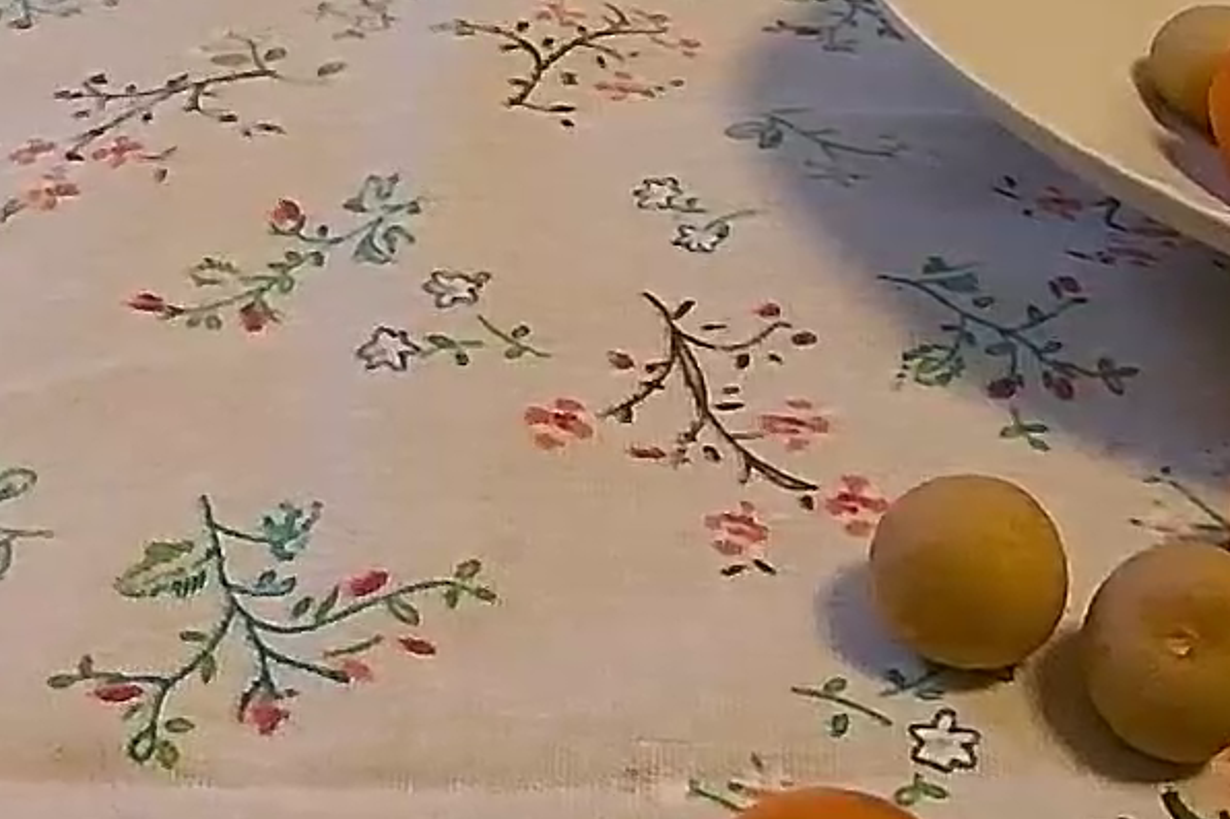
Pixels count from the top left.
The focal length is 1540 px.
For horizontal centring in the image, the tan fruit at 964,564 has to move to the left.
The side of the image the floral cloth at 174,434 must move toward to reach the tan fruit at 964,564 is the right.
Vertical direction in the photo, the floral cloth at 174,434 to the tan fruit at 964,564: down.
